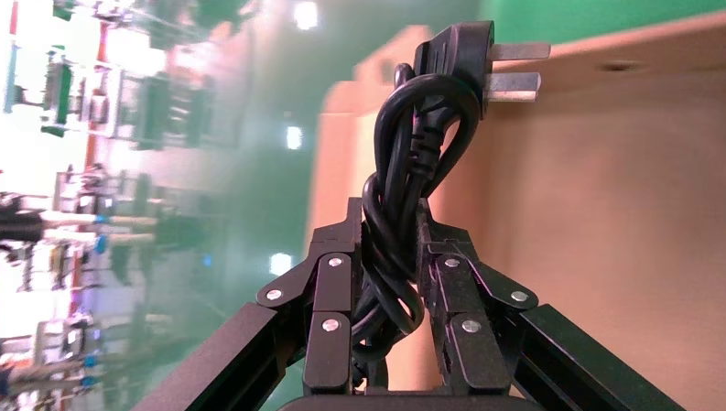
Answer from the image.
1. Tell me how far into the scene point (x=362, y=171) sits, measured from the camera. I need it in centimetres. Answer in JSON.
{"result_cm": 38.5}
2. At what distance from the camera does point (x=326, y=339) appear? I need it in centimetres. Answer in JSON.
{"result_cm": 9.1}
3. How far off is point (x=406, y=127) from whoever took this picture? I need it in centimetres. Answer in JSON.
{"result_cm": 13.7}
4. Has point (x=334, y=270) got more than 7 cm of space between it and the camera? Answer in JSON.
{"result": true}
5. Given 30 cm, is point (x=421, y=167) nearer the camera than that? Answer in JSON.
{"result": true}
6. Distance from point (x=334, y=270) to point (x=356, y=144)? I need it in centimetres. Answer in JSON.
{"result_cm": 29.1}
